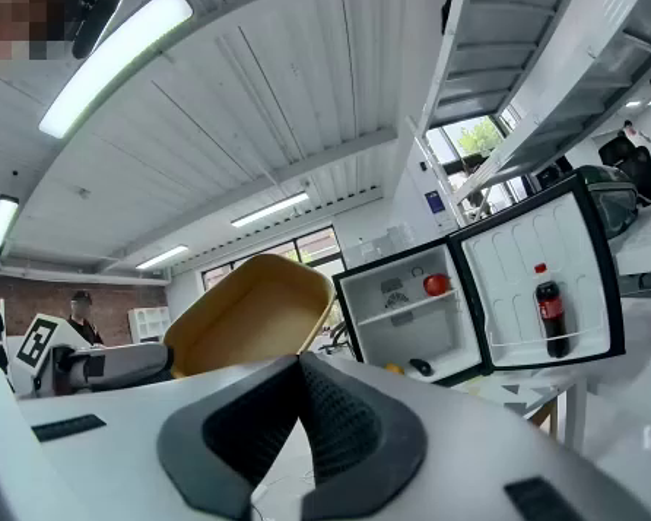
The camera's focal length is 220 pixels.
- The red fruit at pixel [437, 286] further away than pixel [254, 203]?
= no
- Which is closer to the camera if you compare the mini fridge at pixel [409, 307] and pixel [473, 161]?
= mini fridge at pixel [409, 307]
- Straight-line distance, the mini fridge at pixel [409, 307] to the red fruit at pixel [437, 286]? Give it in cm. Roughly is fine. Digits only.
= 11
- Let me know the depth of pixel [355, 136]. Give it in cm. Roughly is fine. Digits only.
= 254
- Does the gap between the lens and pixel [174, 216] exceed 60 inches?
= yes
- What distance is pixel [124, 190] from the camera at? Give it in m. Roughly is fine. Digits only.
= 1.84
